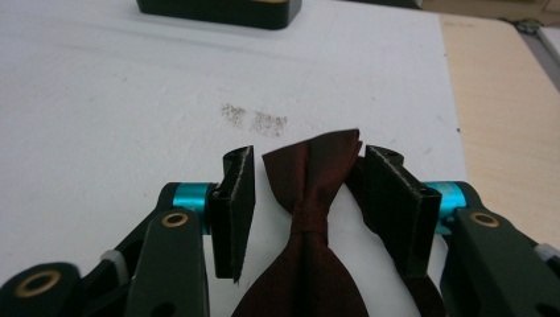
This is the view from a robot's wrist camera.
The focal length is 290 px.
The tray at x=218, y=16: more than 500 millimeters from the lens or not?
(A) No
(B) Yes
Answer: (A)
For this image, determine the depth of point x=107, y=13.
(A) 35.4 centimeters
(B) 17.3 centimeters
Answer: (A)
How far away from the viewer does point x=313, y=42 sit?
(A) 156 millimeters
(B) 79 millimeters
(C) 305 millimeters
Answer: (C)
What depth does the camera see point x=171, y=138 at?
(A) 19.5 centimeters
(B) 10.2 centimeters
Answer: (A)
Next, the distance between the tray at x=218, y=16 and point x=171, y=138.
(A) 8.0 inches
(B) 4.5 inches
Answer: (A)
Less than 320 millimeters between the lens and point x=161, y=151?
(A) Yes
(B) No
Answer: (A)
